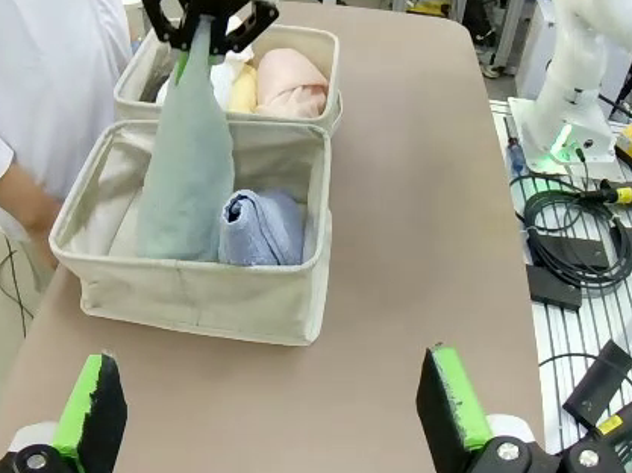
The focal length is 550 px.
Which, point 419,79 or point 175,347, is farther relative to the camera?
point 419,79

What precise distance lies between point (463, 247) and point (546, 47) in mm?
1913

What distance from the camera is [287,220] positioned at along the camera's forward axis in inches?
24.34

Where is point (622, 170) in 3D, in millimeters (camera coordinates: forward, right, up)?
(1053, 663, 134)

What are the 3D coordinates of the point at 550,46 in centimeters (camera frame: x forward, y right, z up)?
(219.2, 105.9, 82.5)

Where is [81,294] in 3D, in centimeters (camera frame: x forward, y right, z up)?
(61.3, -27.9, -7.2)

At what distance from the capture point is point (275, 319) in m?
0.566

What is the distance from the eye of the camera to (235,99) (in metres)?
0.752

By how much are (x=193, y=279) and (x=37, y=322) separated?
22.7cm

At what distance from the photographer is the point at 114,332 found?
0.588 metres

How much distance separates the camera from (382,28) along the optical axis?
3.493 feet

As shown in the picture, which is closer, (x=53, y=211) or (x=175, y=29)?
(x=175, y=29)

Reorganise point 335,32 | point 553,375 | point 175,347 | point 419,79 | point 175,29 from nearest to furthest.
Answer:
1. point 175,29
2. point 175,347
3. point 553,375
4. point 419,79
5. point 335,32

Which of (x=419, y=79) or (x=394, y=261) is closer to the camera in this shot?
(x=394, y=261)

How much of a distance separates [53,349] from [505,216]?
0.616m

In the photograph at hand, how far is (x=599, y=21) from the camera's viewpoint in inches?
30.86

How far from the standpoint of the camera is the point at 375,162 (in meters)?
0.799

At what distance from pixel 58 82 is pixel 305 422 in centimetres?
52.6

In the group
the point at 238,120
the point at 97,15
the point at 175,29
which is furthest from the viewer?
the point at 97,15

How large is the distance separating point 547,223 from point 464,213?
28.8cm

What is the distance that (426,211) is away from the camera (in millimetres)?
745

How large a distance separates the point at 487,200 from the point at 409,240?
0.147m

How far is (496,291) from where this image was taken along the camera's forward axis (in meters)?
0.668
